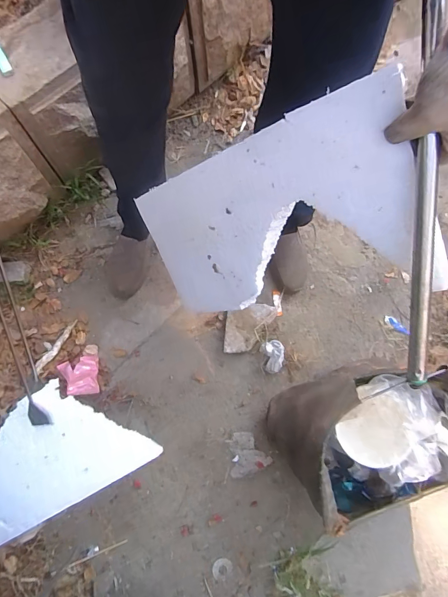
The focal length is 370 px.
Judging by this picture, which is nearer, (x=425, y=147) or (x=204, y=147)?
(x=425, y=147)

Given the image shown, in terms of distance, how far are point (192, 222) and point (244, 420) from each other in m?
0.46

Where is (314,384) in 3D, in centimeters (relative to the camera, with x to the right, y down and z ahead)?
(18.1, 17.2, 74.5)

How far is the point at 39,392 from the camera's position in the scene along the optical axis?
1.893ft

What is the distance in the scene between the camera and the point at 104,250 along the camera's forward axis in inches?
40.40

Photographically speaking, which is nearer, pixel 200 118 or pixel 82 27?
pixel 82 27

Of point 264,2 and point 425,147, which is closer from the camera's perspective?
point 425,147

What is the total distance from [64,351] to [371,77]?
2.786ft

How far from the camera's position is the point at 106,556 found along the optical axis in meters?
0.76

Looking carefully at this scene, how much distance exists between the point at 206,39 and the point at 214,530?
1169 mm

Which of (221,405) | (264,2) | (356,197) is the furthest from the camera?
(264,2)

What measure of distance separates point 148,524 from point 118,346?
15.88 inches

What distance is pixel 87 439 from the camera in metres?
0.57

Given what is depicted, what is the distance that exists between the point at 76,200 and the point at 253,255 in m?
0.62

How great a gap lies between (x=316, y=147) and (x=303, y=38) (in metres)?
0.13

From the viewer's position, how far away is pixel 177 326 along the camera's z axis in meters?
0.95

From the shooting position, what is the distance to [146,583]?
748 millimetres

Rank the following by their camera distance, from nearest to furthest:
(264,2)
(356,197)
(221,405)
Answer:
(356,197) → (221,405) → (264,2)

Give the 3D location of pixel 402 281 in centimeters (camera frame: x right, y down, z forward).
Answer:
(45.5, -4.3, 94.7)

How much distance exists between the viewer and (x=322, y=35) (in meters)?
0.46

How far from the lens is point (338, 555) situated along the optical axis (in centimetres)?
75.0

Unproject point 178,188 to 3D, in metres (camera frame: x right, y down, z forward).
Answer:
(-0.087, -0.210, 0.714)

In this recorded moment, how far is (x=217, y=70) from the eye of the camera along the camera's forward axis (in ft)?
3.53
